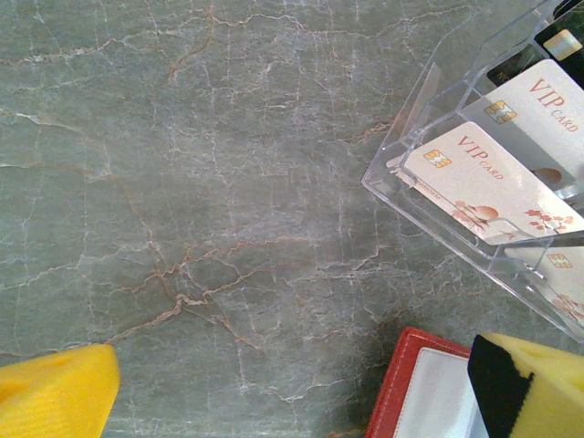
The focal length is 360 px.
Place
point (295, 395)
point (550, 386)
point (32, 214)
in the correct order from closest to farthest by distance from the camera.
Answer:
1. point (550, 386)
2. point (32, 214)
3. point (295, 395)

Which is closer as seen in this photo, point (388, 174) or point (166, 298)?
point (166, 298)

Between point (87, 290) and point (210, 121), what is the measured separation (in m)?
0.094

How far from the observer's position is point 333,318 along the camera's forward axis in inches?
7.45

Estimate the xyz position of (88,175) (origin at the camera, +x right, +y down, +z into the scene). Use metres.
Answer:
(-0.087, -0.019, 0.155)

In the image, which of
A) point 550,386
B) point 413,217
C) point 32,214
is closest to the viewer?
point 550,386

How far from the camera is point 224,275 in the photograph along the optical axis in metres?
0.172

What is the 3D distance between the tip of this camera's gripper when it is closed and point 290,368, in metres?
0.098

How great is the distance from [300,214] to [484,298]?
0.130 meters

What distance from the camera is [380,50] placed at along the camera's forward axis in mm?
197

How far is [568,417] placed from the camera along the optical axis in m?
0.061

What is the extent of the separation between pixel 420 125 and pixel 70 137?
6.98 inches

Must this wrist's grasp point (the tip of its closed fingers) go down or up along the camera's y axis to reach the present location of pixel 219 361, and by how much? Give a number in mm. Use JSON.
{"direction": "down", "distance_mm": 34}

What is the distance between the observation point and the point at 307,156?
185 mm

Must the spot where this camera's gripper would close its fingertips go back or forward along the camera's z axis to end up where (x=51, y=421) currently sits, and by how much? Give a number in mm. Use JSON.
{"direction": "back", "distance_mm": 23}

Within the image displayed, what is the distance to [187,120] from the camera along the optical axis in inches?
6.59

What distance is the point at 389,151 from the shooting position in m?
0.199

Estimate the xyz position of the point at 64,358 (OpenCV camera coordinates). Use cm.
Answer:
(-5.2, 3.2, 8.2)

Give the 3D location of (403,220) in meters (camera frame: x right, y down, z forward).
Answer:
(0.065, 0.000, 0.201)

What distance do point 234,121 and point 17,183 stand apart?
0.315 feet

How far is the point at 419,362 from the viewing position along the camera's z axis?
18.3cm

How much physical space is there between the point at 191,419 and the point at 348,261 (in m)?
0.109

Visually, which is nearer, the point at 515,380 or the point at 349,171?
the point at 515,380

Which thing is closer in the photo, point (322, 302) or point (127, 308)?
point (127, 308)

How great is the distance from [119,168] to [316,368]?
0.451 ft

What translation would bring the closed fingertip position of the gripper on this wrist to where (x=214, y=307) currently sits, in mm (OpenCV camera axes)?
(-36, 7, 78)

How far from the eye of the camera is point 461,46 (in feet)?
0.698
